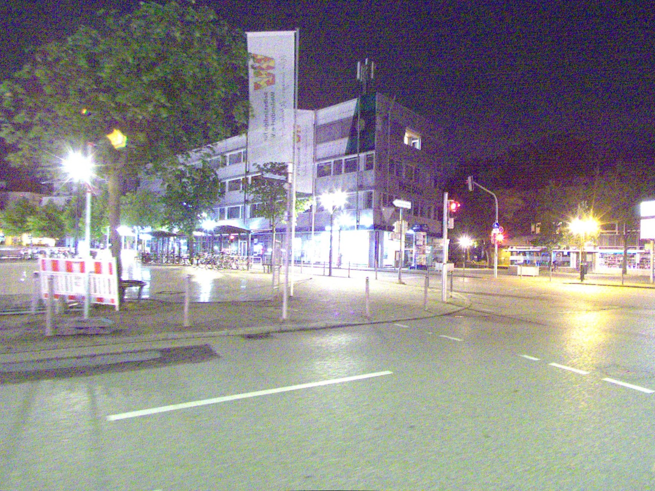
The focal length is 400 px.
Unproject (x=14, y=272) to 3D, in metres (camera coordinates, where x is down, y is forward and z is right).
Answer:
(1.13, 17.52, -13.39)

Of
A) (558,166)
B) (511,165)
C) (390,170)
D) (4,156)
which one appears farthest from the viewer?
(511,165)

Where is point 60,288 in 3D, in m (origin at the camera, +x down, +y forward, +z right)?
(0.92, 9.01, -5.89)

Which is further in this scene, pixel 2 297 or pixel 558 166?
pixel 558 166

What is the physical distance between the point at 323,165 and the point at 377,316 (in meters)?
35.6

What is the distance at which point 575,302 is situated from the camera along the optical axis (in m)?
12.9

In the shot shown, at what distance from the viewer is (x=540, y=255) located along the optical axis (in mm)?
51855

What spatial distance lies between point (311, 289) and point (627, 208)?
3903 cm

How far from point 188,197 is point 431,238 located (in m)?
28.5

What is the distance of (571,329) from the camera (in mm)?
8012

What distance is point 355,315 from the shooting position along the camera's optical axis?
911 cm

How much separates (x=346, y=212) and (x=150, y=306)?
104ft

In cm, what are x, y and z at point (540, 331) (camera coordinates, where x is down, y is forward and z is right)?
(161, 772, 414)

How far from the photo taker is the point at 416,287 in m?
16.7

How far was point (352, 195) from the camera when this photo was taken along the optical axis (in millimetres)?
40517

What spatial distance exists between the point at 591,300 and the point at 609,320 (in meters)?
5.38

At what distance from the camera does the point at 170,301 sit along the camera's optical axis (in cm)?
962

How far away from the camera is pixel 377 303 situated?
11015mm

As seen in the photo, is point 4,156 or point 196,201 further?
point 196,201

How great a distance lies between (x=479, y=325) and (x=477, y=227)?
41215 millimetres

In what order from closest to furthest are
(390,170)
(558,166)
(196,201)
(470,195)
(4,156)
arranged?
(4,156), (196,201), (390,170), (470,195), (558,166)

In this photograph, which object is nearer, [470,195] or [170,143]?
[170,143]

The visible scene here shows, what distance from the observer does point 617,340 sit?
6.97 metres
